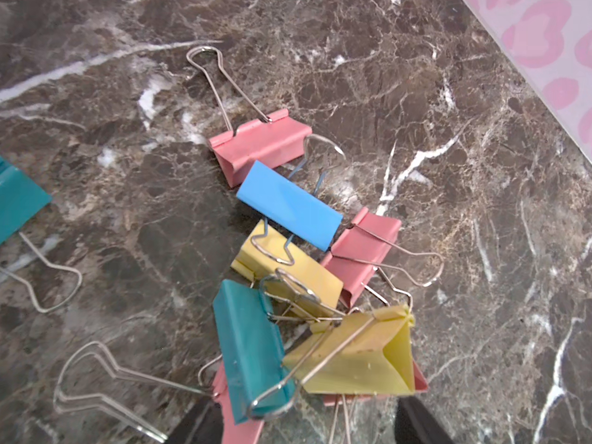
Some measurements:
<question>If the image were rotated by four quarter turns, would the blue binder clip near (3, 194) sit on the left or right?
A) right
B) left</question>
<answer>B</answer>
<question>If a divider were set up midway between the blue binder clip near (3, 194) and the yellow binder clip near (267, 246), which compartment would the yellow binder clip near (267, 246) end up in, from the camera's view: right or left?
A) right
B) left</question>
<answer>A</answer>
